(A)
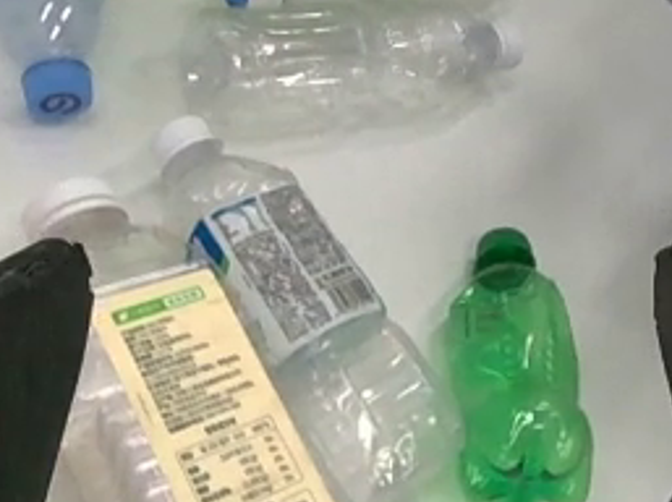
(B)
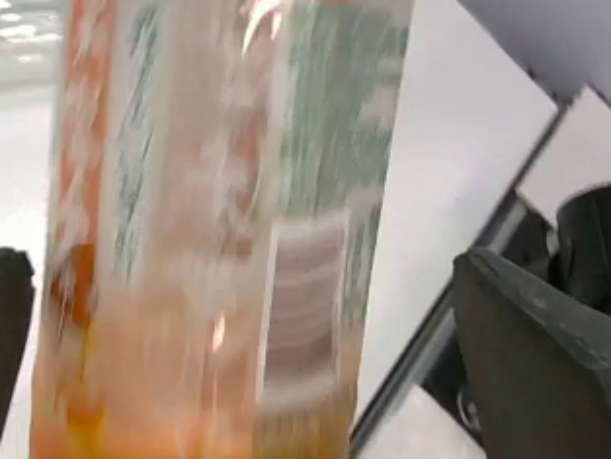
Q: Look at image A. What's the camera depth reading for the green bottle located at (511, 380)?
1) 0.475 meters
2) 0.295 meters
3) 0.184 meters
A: 1
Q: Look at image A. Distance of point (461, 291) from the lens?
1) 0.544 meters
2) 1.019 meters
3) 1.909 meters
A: 1
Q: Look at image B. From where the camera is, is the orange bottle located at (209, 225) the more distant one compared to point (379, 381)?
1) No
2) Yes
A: 1
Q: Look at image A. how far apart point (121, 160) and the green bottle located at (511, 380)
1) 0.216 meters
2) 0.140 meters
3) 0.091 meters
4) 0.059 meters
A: 1
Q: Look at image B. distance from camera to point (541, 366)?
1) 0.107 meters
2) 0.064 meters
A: 1
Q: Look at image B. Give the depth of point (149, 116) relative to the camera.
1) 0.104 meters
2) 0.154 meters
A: 1
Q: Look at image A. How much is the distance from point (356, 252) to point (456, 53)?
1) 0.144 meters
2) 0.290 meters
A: 1
